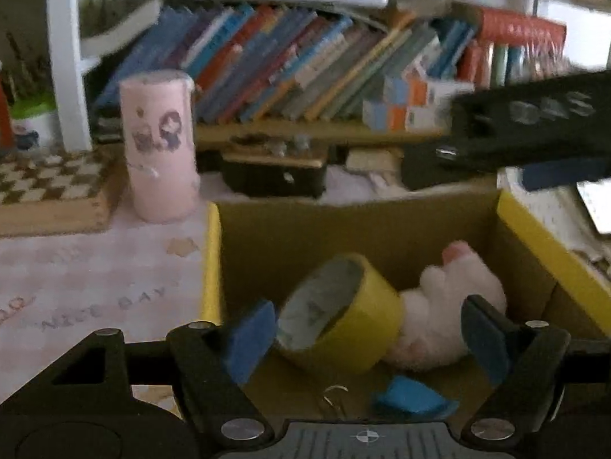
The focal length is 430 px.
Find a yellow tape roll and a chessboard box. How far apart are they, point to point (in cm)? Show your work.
Yellow tape roll: pixel (340, 321), depth ≈ 26.0 cm
Chessboard box: pixel (112, 174), depth ≈ 47.0 cm
Offset across the image ≈ 32.7 cm
Depth offset = 47.0 - 26.0 = 21.0 cm
Distance = √(offset across the image² + depth offset²) = √(32.7² + 21.0²) = 38.9 cm
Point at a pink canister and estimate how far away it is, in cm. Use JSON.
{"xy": [156, 112], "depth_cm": 40.7}
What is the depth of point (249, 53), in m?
0.615
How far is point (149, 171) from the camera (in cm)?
43.1
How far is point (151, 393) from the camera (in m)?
0.264
